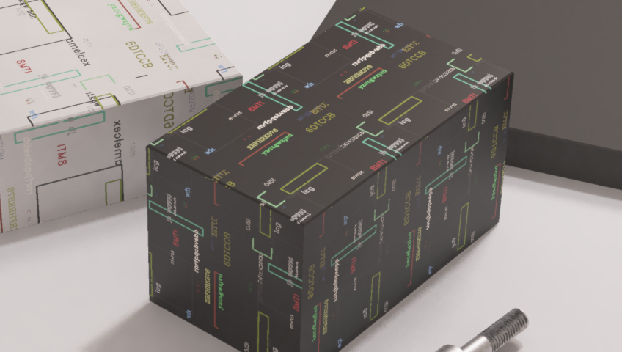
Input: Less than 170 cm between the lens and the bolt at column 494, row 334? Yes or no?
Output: yes
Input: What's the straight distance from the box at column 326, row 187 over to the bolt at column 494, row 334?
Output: 9.7 cm
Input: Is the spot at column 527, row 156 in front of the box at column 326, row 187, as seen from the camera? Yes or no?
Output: no
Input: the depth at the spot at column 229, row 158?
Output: 81.9 cm
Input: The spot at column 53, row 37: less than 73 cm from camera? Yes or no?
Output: no
